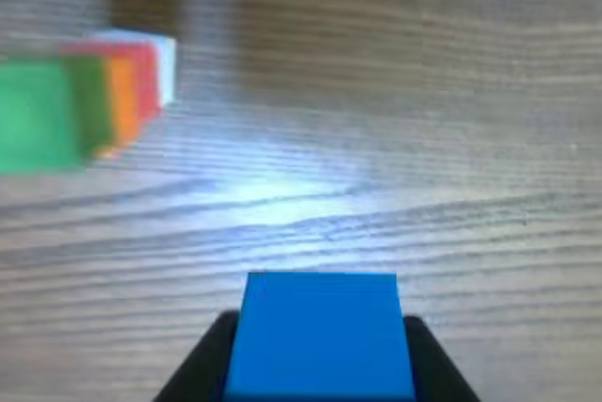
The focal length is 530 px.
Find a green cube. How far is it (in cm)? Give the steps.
Pixel: (33, 99)
Endpoints: (27, 59), (35, 171)
Size in the image = √((35 - 27)² + (171 - 59)²) = 112 px
Real size ≈ 2.7 cm
Depth = focal length · real size / size in the image = 530 · 2.7 / 112 = 12.8 cm
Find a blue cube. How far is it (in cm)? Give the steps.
Pixel: (321, 394)
Endpoints: (228, 369), (410, 369)
Size in the image = 410 - 228 = 182 px
Real size ≈ 2.5 cm
Depth = focal length · real size / size in the image = 530 · 2.5 / 182 = 7.3 cm
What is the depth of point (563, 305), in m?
0.260
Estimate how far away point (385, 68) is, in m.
0.223
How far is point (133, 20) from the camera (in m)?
0.214
